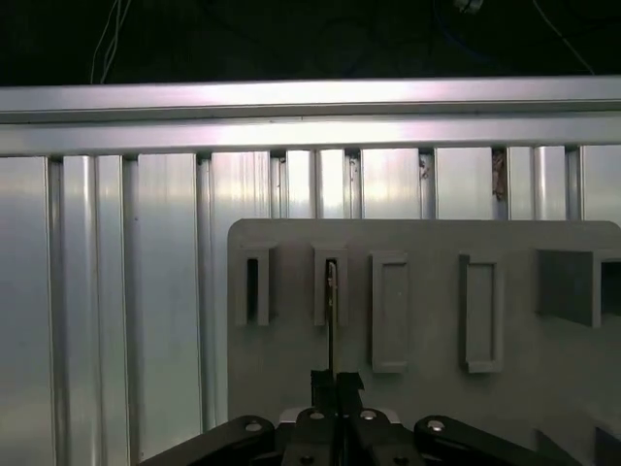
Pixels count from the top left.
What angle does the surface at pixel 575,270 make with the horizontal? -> about 88 deg
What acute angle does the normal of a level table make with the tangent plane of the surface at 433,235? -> about 87 deg
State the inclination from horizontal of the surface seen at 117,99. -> about 0 deg
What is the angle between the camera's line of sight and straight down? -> about 1 deg
